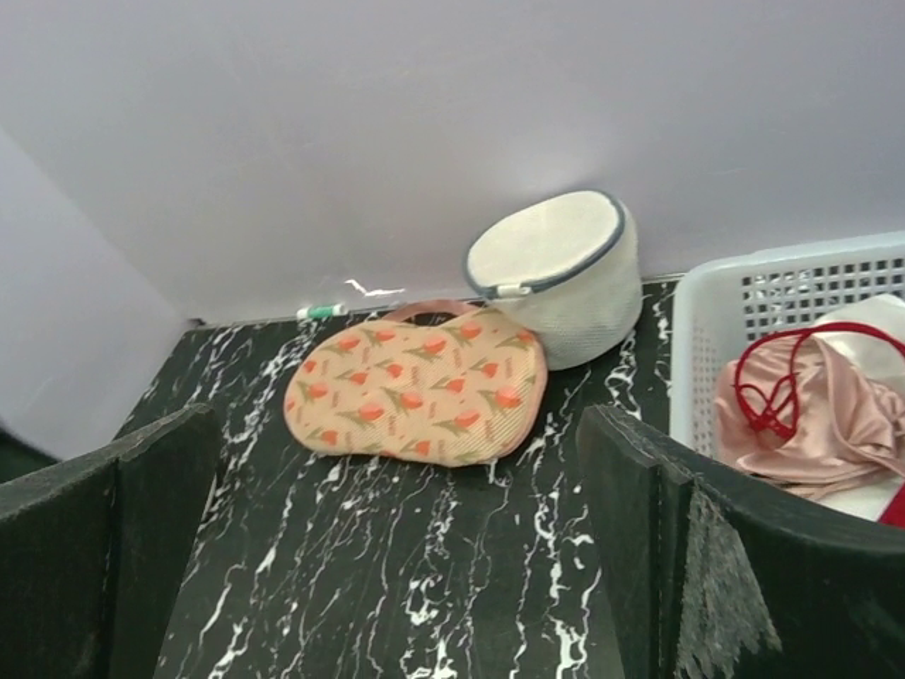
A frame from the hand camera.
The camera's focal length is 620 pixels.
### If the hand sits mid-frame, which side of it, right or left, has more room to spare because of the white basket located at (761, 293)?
left

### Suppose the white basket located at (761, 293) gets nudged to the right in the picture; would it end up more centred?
no

